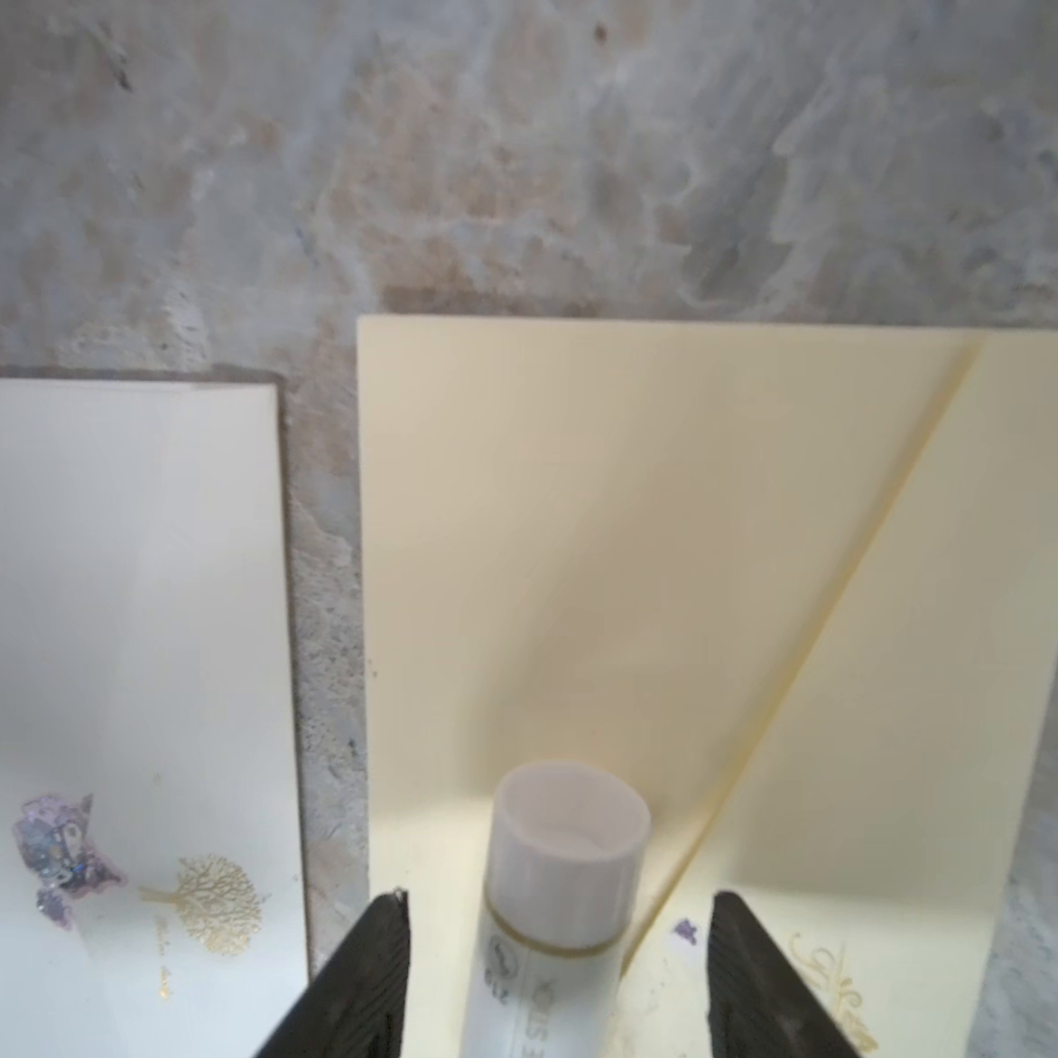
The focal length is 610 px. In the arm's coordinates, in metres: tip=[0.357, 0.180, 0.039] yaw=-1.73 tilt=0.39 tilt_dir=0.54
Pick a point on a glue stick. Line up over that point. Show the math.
Glue stick: pixel (571, 821)
Where the gripper would land: (536, 932)
Gap right in the image ≈ 0.004 m
Gap up in the image ≈ 0.016 m
Image right, in the arm's axes = (cos(yaw), sin(yaw)) = (cos(-1.73), sin(-1.73)) = (-0.159, -0.987)
Image up, in the arm's axes = (-sin(yaw), cos(yaw)) = (0.987, -0.159)
Move = gap right * image right + gap up * image up = 0.004 * (-0.159, -0.987) + 0.016 * (0.987, -0.159) = (0.015, -0.006) m
New position = tip + move = (0.357, 0.180) + (0.015, -0.006) = (0.372, 0.174) m
Distance to move = sqrt(0.015^2 + (-0.006)^2) = 0.016 m
Already lined up (within 0.02 m)? 0.016 < 0.02, so yes
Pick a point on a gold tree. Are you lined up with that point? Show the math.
Gold tree: pixel (217, 904)
Where the gripper would land: (536, 932)
Gap right in the image ≈ -0.082 m
Gap up in the image ≈ -0.025 m (measured parallel to the ground, though from here the point appears above the landing spot)
Image right, in the arm's axes = (cos(yaw), sin(yaw)) = (cos(-1.73), sin(-1.73)) = (-0.159, -0.987)
Image up, in the arm's axes = (-sin(yaw), cos(yaw)) = (0.987, -0.159)
Move = gap right * image right + gap up * image up = -0.082 * (-0.159, -0.987) + (-0.025) * (0.987, -0.159) = (-0.012, 0.085) m
New position = tip + move = (0.357, 0.180) + (-0.012, 0.085) = (0.345, 0.265) m
Distance to move = sqrt((-0.012)^2 + 0.085^2) = 0.086 m
Lined up (within 0.02 m)? 0.086 >= 0.02, so no
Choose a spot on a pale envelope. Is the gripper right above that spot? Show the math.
Pale envelope: pixel (722, 547)
Where the gripper would land: (536, 932)
Gap right in the image ≈ 0.025 m
Gap up in the image ≈ 0.055 m
Image right, in the arm's axes = (cos(yaw), sin(yaw)) = (cos(-1.73), sin(-1.73)) = (-0.159, -0.987)
Image up, in the arm's axes = (-sin(yaw), cos(yaw)) = (0.987, -0.159)
Move = gap right * image right + gap up * image up = 0.025 * (-0.159, -0.987) + 0.055 * (0.987, -0.159) = (0.050, -0.033) m
New position = tip + move = (0.357, 0.180) + (0.050, -0.033) = (0.407, 0.147) m
Distance to move = sqrt(0.050^2 + (-0.033)^2) = 0.060 m
Lined up (within 0.02 m)? 0.060 >= 0.02, so no
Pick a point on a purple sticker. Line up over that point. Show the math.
Purple sticker: pixel (54, 844)
Where the gripper would land: (536, 932)
Gap right in the image ≈ -0.127 m
Gap up in the image ≈ -0.017 m (measured parallel to the ground, though from here the point appears above the landing spot)
Image right, in the arm's axes = (cos(yaw), sin(yaw)) = (cos(-1.73), sin(-1.73)) = (-0.159, -0.987)
Image up, in the arm's axes = (-sin(yaw), cos(yaw)) = (0.987, -0.159)
Move = gap right * image right + gap up * image up = -0.127 * (-0.159, -0.987) + (-0.017) * (0.987, -0.159) = (0.003, 0.128) m
New position = tip + move = (0.357, 0.180) + (0.003, 0.128) = (0.360, 0.308) m
Distance to move = sqrt(0.003^2 + 0.128^2) = 0.128 m
Already lined up (within 0.02 m)? 0.128 >= 0.02, so no
